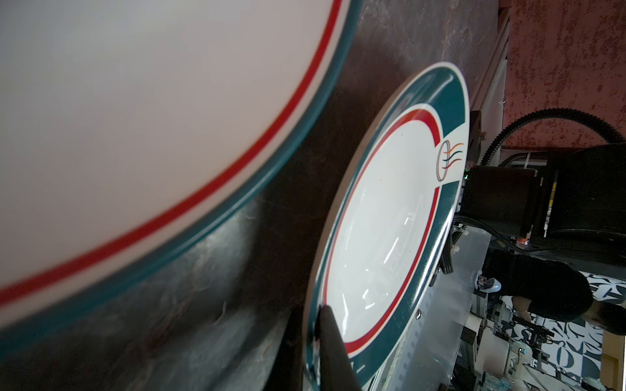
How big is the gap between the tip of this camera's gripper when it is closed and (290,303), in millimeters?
13

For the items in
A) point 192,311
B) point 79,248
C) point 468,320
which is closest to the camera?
point 79,248

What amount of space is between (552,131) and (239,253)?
637 mm

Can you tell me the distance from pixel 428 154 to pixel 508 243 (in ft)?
0.375

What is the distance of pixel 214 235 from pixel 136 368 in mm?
40

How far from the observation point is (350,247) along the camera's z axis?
117 mm

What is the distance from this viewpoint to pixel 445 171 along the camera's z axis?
17.5cm

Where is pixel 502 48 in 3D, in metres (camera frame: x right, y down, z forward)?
(0.312, -0.221, 0.356)

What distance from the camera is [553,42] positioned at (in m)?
0.351

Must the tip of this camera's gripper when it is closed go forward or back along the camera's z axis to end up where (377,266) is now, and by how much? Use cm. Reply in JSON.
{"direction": "forward", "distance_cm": 5.0}

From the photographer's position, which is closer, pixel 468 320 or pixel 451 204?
pixel 451 204

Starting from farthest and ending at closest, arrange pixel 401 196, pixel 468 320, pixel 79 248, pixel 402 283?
pixel 468 320 > pixel 402 283 > pixel 401 196 > pixel 79 248

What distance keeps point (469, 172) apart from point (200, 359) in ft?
0.872

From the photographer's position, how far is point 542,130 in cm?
44.6

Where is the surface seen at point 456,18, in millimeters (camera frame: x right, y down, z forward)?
(129, -146, 193)

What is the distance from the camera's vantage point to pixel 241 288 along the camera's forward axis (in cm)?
8.4

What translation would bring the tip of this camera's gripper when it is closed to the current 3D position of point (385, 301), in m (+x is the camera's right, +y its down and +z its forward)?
(0.055, 0.024, 0.067)

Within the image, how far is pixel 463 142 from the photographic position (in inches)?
6.71

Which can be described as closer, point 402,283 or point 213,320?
point 213,320

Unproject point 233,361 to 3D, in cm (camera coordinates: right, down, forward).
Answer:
(-3.0, 6.2, 8.6)

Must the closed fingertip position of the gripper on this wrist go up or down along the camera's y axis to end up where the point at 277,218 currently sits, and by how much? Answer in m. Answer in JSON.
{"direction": "up", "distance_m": 0.041}

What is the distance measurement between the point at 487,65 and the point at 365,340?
0.371m

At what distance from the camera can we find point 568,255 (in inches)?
6.18

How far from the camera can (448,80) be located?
0.381ft

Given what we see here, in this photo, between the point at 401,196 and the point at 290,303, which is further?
the point at 401,196

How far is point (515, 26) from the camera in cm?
36.2

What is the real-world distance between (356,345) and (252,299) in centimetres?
8.8
